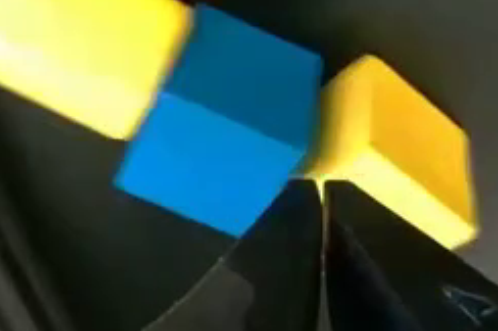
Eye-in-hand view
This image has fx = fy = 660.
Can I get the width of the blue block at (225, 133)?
27mm.
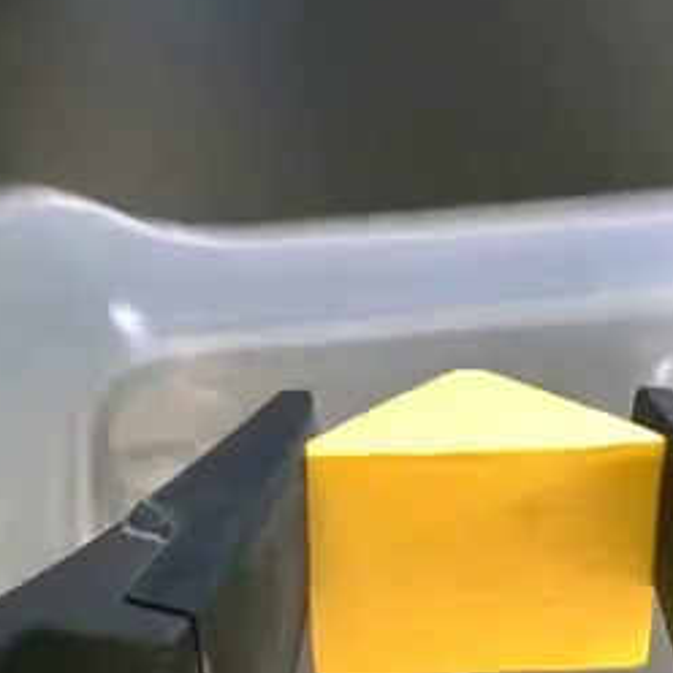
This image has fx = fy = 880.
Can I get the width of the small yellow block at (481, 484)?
35mm.
